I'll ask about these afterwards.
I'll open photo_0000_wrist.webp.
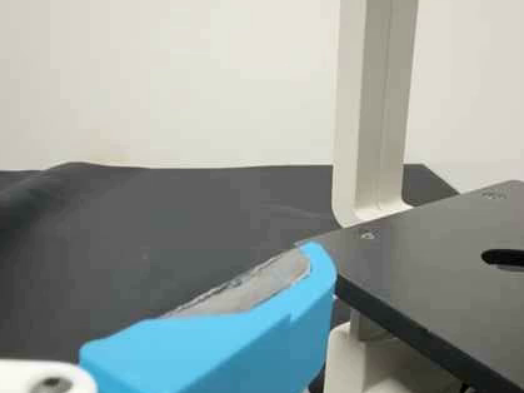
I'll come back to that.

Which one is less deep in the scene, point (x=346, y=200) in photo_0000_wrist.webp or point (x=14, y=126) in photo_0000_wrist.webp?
point (x=346, y=200) in photo_0000_wrist.webp

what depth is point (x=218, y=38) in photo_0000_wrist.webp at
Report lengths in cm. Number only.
106

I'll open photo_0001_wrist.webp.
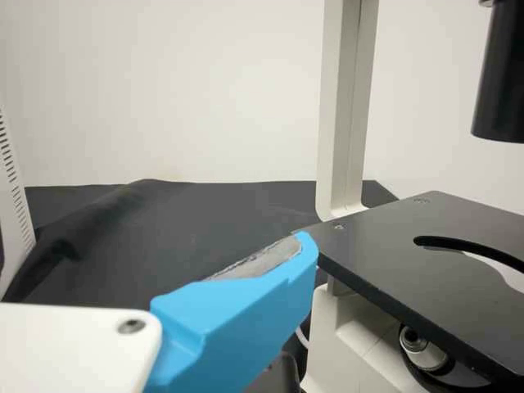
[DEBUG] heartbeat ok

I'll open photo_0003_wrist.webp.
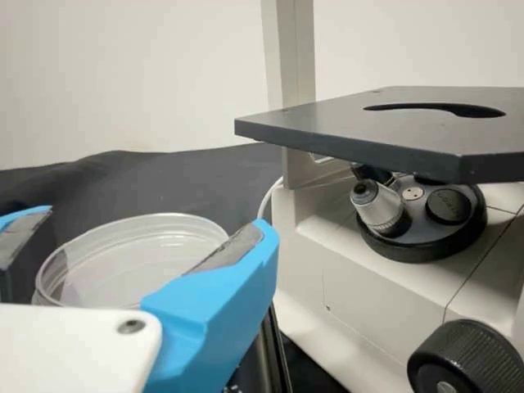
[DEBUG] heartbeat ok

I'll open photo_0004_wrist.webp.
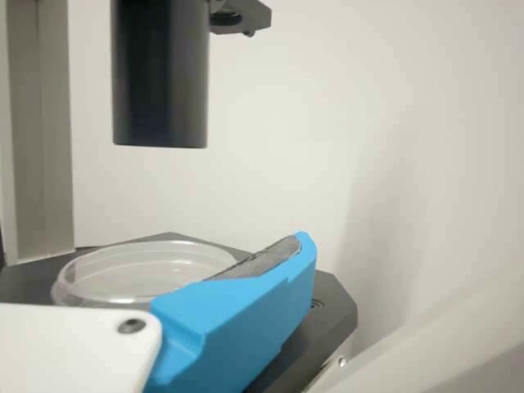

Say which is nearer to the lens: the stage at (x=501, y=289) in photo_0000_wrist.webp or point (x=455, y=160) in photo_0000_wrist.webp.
stage at (x=501, y=289) in photo_0000_wrist.webp

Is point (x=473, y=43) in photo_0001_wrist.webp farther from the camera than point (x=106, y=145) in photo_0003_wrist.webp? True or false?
false

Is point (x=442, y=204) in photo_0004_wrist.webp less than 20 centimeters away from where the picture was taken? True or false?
false

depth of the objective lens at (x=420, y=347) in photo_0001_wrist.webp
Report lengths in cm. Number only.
23

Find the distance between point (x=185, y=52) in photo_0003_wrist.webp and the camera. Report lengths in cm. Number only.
102

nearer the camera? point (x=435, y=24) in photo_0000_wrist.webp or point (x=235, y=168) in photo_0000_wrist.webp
point (x=435, y=24) in photo_0000_wrist.webp

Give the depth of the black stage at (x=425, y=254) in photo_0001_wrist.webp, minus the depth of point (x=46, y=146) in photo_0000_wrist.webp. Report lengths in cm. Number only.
-92

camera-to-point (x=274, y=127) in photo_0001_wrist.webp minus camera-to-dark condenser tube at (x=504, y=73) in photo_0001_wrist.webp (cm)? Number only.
90

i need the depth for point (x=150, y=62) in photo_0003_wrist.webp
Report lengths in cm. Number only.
104

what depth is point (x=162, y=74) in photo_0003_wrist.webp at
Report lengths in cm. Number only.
105

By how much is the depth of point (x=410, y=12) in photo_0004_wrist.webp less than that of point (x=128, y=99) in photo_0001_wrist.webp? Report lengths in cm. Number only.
66

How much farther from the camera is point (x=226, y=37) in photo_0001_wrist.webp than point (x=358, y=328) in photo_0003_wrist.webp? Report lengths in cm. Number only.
74

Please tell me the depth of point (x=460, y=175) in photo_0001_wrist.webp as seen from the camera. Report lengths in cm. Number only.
105

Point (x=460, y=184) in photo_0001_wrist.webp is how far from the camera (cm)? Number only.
106

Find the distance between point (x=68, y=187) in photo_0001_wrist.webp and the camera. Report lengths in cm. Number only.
119

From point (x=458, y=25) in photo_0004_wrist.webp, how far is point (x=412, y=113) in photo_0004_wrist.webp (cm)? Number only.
10

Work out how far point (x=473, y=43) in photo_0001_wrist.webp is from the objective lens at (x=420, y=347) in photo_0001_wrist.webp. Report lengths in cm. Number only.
96

